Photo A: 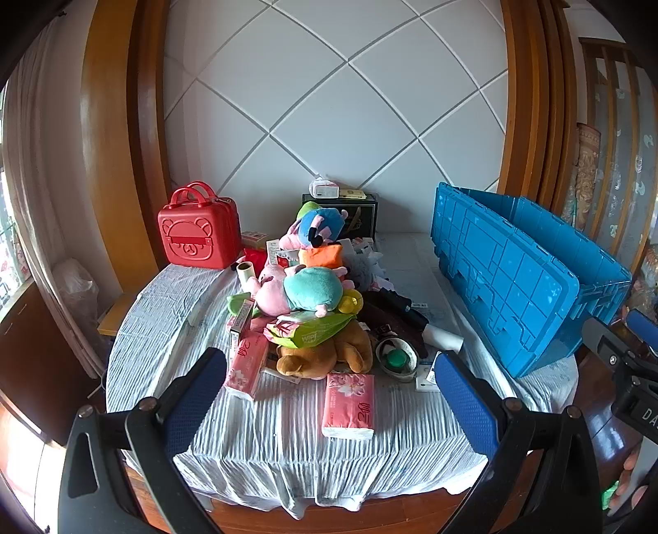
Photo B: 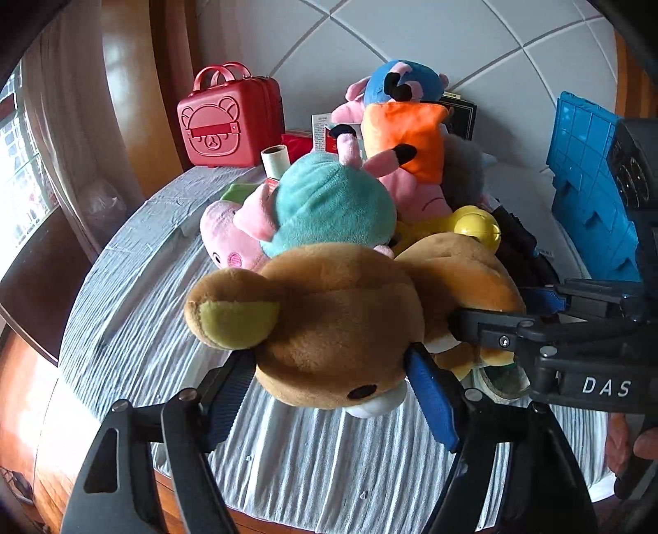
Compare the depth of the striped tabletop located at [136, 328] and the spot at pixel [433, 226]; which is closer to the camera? That's the spot at pixel [433, 226].
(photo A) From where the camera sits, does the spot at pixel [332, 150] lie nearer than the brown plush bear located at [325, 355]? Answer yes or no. no
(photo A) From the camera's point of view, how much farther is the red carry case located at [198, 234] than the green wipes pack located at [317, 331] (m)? The red carry case located at [198, 234] is farther by 0.332 m.
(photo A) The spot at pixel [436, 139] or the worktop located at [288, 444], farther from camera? The spot at pixel [436, 139], I'd say.
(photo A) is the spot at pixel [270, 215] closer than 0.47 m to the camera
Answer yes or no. no
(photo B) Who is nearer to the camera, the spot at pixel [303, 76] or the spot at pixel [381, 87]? That would be the spot at pixel [381, 87].
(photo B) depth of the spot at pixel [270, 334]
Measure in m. I'd say 0.104 m.
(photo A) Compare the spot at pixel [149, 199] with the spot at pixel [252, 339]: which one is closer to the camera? The spot at pixel [252, 339] is nearer.
